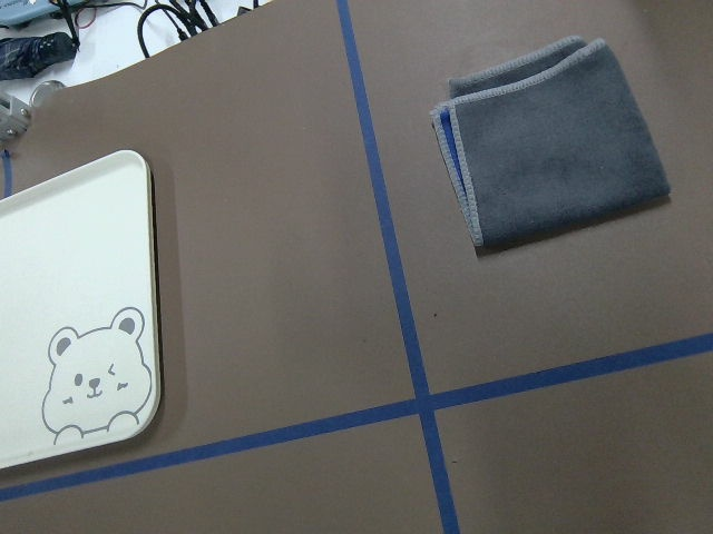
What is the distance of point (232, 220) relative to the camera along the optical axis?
438 millimetres

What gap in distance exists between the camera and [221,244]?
43.5 centimetres

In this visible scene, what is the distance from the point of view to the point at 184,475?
386 mm

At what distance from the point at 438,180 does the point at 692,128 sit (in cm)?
16.8

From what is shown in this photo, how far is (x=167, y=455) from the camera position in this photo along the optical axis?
39.5 centimetres

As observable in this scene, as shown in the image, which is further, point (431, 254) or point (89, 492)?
point (89, 492)

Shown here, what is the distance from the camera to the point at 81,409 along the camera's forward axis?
1.413 ft

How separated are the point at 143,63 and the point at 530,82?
0.392 metres

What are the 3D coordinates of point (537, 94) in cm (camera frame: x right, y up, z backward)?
(12.7, 12.2, -36.6)

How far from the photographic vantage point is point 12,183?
1.800ft

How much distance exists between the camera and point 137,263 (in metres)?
0.457

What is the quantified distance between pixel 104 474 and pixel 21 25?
74.8cm

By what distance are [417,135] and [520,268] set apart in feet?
0.438

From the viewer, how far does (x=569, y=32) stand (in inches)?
15.09

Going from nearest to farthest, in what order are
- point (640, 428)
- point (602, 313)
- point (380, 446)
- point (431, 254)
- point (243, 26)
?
point (640, 428) < point (602, 313) < point (380, 446) < point (431, 254) < point (243, 26)

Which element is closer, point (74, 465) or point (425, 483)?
point (425, 483)

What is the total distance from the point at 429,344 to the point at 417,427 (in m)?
0.055

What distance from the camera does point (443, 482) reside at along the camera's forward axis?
0.324 metres

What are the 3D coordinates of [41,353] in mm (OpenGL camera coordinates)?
(-286, -80, -465)

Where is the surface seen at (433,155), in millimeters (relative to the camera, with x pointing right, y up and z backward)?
(58, 84, -392)

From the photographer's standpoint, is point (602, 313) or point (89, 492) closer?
point (602, 313)

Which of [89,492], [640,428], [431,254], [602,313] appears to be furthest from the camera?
[89,492]
